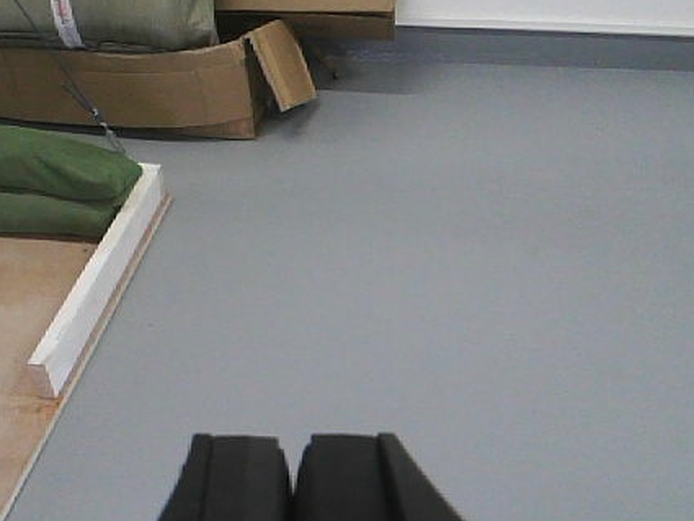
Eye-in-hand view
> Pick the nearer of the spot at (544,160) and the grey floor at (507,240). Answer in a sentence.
Out of the spot at (544,160) and the grey floor at (507,240), closest to the camera is the grey floor at (507,240).
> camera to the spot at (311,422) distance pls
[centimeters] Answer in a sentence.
From the lens, the spot at (311,422) is about 129.7 centimeters away.
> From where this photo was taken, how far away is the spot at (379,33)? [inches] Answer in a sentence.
The depth of the spot at (379,33) is 85.9 inches.
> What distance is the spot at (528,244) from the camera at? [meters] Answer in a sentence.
The spot at (528,244) lies at roughly 1.721 meters from the camera.
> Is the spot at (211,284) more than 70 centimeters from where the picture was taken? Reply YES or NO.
YES
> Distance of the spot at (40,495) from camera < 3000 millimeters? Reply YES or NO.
YES
